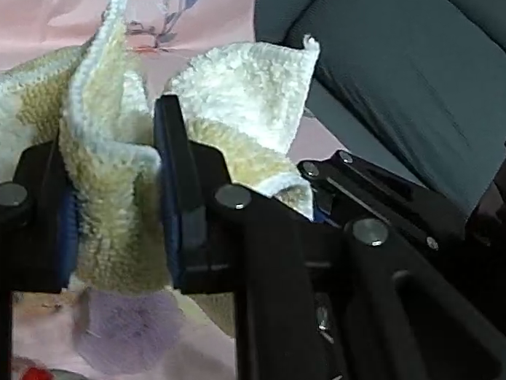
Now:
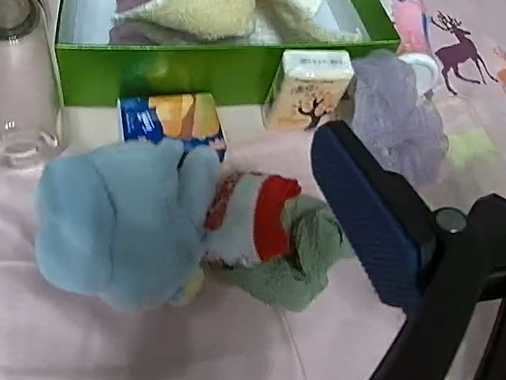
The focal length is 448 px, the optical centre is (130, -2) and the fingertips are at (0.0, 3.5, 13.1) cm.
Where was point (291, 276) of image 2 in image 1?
out of view
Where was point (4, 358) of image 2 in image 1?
out of view
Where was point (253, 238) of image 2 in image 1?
out of view
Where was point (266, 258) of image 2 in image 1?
out of view
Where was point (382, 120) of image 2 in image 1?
[118, 316]
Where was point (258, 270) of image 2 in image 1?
out of view
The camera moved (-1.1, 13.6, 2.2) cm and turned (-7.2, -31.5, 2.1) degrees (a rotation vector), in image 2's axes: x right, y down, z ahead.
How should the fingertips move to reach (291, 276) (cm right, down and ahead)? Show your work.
Same point in image 1: out of view, so can't triangulate
Depth ≈ 20.5 cm
Right of the camera ≈ 9.1 cm
Down from the camera ≈ 15.7 cm
From the fingertips = (right, down, depth) - fingertips = (9.1, 15.7, 20.5) - (0.0, 3.5, 13.1) = (9.1, 12.2, 7.4) cm
If I closed now, would that point be between the fingertips? no
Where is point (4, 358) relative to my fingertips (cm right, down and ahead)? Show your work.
Same point in image 1: out of view, so can't triangulate
Depth ≈ 18.8 cm
Right of the camera ≈ -7.3 cm
Down from the camera ≈ 20.8 cm
From the fingertips = (right, down, depth) - fingertips = (-7.3, 20.8, 18.8) - (0.0, 3.5, 13.1) = (-7.3, 17.3, 5.7) cm
If I closed now, would that point be between the fingertips? no
